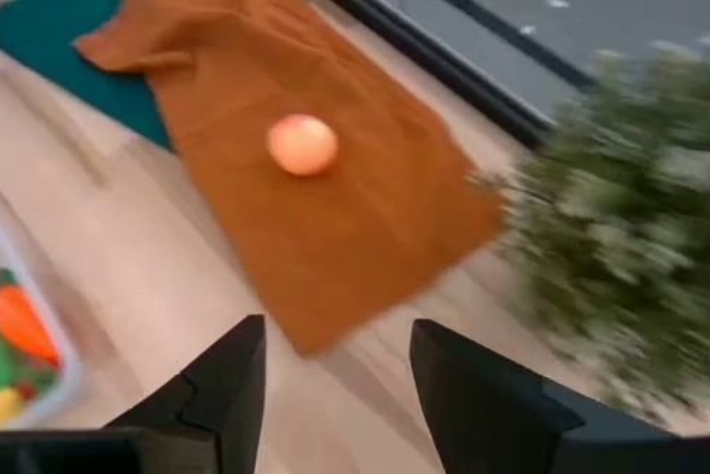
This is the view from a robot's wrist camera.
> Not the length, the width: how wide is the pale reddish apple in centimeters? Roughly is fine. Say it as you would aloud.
six centimetres
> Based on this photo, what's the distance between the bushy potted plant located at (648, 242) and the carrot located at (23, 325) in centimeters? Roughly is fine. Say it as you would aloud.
thirty-nine centimetres
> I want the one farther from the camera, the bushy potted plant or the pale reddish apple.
the pale reddish apple
